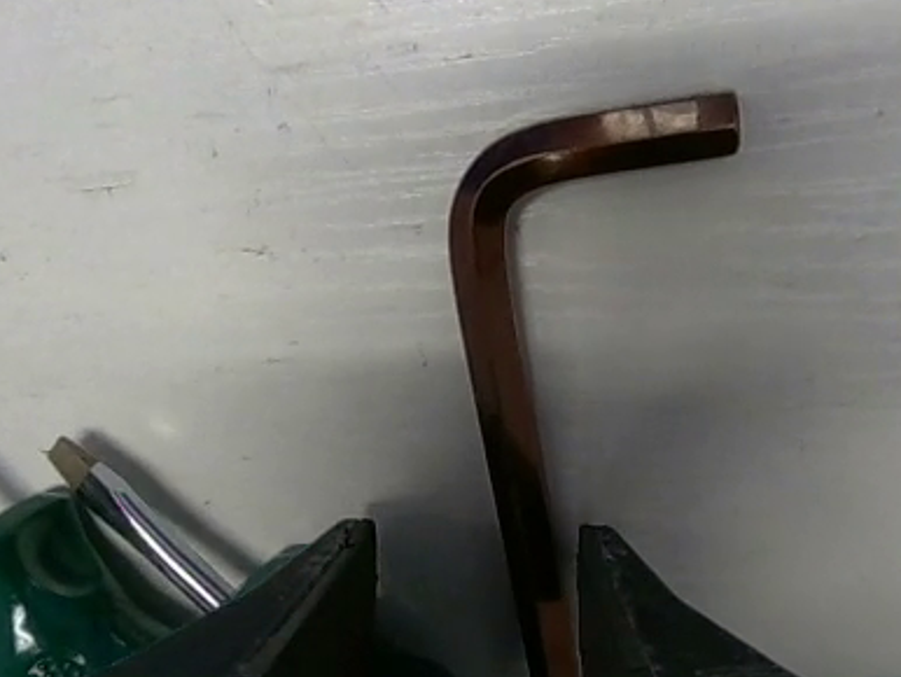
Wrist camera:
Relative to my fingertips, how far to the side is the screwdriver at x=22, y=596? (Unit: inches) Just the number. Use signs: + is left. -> 2.8
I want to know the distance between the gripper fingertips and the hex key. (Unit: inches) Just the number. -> 2.8
